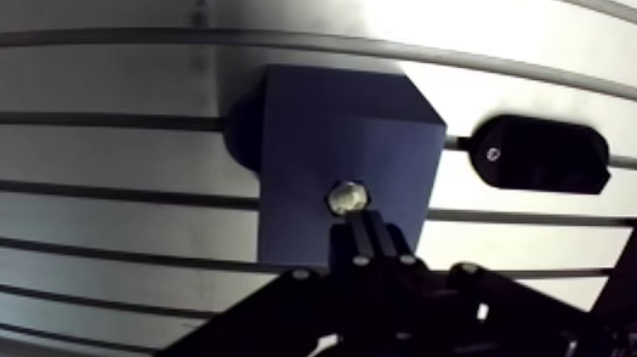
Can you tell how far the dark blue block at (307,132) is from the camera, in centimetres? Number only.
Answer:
18.2
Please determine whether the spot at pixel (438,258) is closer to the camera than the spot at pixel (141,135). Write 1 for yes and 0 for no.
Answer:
0
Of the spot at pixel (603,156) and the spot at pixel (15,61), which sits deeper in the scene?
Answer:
spot at pixel (603,156)
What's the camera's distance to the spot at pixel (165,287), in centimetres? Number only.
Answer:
30.8
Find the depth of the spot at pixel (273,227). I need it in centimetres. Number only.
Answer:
20.2
